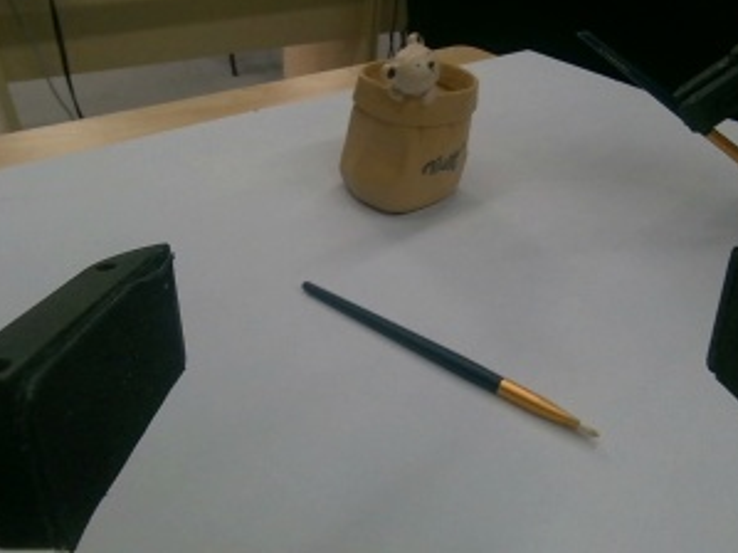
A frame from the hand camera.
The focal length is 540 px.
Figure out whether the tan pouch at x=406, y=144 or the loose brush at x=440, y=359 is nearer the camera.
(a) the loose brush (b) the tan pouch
(a)
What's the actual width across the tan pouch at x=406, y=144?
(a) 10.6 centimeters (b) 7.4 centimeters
(b)
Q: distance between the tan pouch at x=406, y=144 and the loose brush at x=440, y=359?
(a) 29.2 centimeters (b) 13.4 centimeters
(b)
